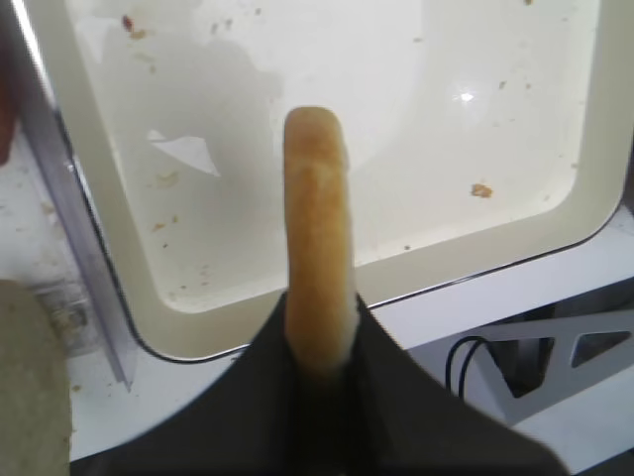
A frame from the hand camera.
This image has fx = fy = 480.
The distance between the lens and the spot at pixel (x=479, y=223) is two hundred seventy millimetres.
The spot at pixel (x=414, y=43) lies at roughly two hundred sixteen millimetres from the camera.
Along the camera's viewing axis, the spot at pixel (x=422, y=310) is two hundred eighty-seven millimetres out.
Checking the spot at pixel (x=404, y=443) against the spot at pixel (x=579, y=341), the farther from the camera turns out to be the spot at pixel (x=579, y=341).
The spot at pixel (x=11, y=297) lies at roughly one hundred eighty-two millimetres from the camera.
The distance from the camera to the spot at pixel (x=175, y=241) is two hundred twenty-two millimetres.
